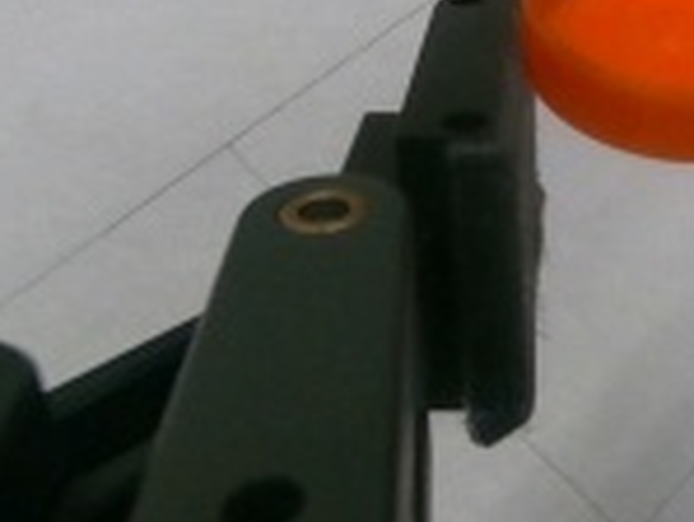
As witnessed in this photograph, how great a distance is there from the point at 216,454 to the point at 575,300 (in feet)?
0.33

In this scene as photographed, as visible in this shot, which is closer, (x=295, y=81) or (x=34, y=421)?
(x=34, y=421)

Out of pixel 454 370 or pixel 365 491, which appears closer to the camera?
pixel 365 491

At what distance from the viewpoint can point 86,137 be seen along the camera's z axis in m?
0.18

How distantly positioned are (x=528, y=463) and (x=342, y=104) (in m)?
0.07

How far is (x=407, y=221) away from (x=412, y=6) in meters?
0.12

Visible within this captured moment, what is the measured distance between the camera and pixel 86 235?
0.563 ft

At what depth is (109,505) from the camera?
75 millimetres

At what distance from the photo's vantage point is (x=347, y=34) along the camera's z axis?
185mm

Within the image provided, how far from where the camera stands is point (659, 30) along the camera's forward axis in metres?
0.10

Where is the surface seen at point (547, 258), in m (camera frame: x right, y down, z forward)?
(0.031, 0.000, 0.157)

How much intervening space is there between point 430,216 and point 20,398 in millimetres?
32

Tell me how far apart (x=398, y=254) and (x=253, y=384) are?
16 millimetres

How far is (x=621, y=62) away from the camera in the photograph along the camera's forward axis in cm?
10.0

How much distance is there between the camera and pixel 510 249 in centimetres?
8.3

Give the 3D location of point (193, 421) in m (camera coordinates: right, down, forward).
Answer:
(-0.008, 0.009, 0.064)

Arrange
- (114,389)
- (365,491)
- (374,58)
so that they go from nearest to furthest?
(365,491)
(114,389)
(374,58)

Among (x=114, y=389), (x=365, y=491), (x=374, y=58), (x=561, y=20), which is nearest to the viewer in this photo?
(x=365, y=491)

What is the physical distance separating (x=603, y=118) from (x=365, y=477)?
0.163ft

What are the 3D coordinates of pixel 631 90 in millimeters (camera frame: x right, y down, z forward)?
(26, -16, 90)

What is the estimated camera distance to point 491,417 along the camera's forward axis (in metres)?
0.09

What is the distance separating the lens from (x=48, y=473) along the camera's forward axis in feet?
0.24
